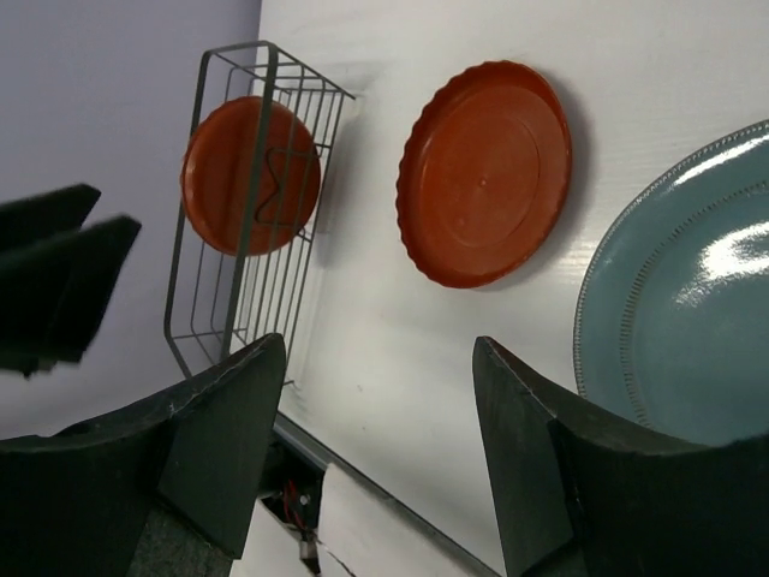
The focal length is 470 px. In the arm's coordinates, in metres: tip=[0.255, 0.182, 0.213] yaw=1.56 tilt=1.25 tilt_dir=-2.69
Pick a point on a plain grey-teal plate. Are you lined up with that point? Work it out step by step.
Plain grey-teal plate: pixel (671, 325)
Spot straight below the gripper: (657, 350)
Error right in the picture ≈ 0.008 m
Error up in the picture ≈ 0.014 m
Picture right, in the arm's axes = (cos(yaw), sin(yaw)) = (cos(1.56), sin(1.56)) = (0.011, 1.000)
Picture up, in the arm's axes = (-sin(yaw), cos(yaw)) = (-1.000, 0.011)
Move = error right · picture right + error up · picture up = 0.008 · (0.011, 1.000) + 0.014 · (-1.000, 0.011) = (-0.014, 0.008) m
Target = tip + move = (0.255, 0.182) + (-0.014, 0.008) = (0.241, 0.190) m
Length of the move = √((-0.014)² + 0.008²) = 0.016 m
Lined up (within 0.02 m)? 0.016 < 0.02, so yes
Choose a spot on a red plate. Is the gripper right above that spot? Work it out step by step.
Red plate: pixel (484, 174)
Spot straight below the gripper: (657, 350)
Error right in the picture ≈ -0.119 m
Error up in the picture ≈ 0.138 m
Picture right, in the arm's axes = (cos(yaw), sin(yaw)) = (cos(1.56), sin(1.56)) = (0.011, 1.000)
Picture up, in the arm's axes = (-sin(yaw), cos(yaw)) = (-1.000, 0.011)
Move = error right · picture right + error up · picture up = -0.119 · (0.011, 1.000) + 0.138 · (-1.000, 0.011) = (-0.139, -0.117) m
Target = tip + move = (0.255, 0.182) + (-0.139, -0.117) = (0.116, 0.065) m
Length of the move = √((-0.139)² + (-0.117)²) = 0.182 m
Lined up (within 0.02 m)? 0.182 ≥ 0.02, so no
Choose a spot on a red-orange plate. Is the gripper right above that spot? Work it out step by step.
Red-orange plate: pixel (220, 153)
Spot straight below the gripper: (657, 350)
Error right in the picture ≈ -0.316 m
Error up in the picture ≈ 0.186 m
Picture right, in the arm's axes = (cos(yaw), sin(yaw)) = (cos(1.56), sin(1.56)) = (0.011, 1.000)
Picture up, in the arm's axes = (-sin(yaw), cos(yaw)) = (-1.000, 0.011)
Move = error right · picture right + error up · picture up = -0.316 · (0.011, 1.000) + 0.186 · (-1.000, 0.011) = (-0.189, -0.314) m
Target = tip + move = (0.255, 0.182) + (-0.189, -0.314) = (0.066, -0.132) m
Length of the move = √((-0.189)² + (-0.314)²) = 0.366 m
Lined up (within 0.02 m)? 0.366 ≥ 0.02, so no
